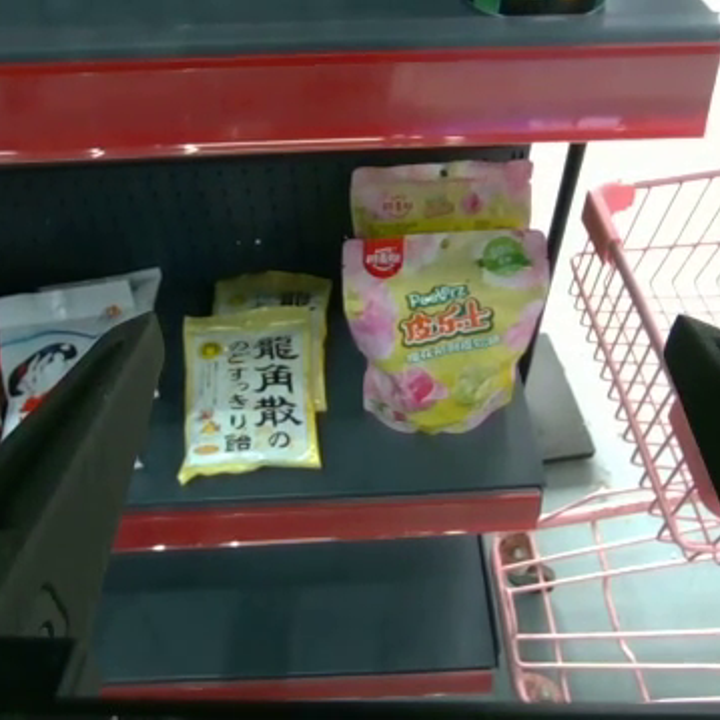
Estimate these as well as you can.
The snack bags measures 0.12 m across.
